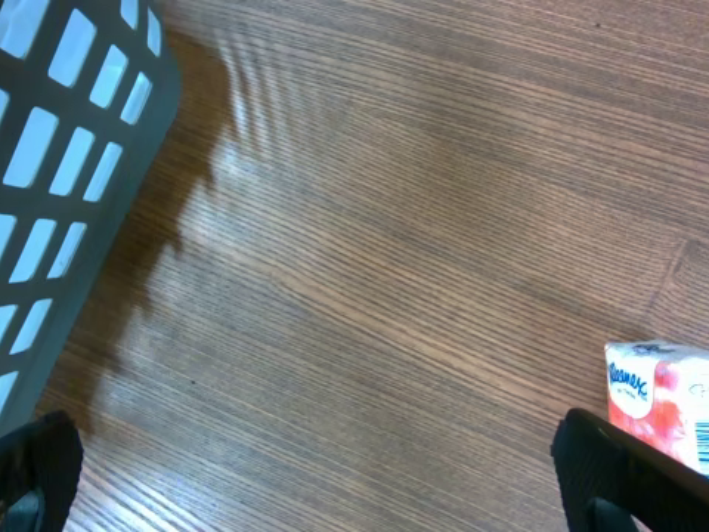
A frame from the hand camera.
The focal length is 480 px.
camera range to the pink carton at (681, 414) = 7 inches
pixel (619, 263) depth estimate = 9 inches
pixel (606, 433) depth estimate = 3 inches
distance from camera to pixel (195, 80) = 10 inches
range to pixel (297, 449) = 9 inches
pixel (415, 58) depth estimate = 9 inches
